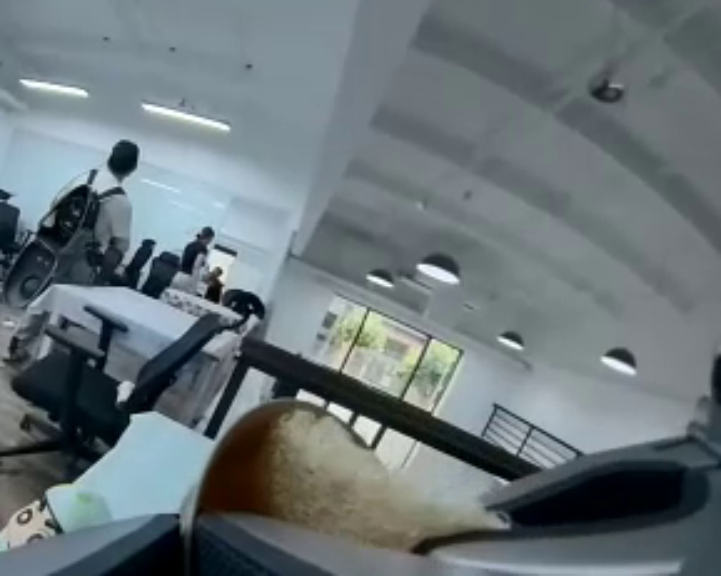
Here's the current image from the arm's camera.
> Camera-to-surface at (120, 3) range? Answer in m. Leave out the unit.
3.00
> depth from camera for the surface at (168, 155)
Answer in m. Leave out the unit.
4.74
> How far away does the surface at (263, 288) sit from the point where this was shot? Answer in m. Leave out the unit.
5.23
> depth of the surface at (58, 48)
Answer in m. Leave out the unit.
3.65
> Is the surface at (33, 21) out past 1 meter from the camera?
yes
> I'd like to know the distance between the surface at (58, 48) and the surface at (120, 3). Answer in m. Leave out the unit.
1.73
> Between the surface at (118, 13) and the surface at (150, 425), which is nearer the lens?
surface at (150, 425)
